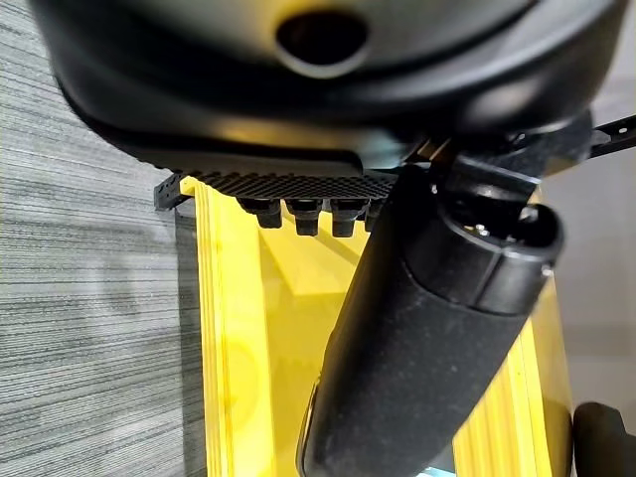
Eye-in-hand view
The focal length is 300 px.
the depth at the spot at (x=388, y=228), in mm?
Roughly 66 mm.
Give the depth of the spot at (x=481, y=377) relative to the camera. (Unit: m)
Roughly 0.068 m.
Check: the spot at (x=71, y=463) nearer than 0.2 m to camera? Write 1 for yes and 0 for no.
0
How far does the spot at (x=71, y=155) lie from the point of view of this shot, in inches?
Looks like 20.1 in.
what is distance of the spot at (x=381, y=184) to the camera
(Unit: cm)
Approximately 7.7 cm.
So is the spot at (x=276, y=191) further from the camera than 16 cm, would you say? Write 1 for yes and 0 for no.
0
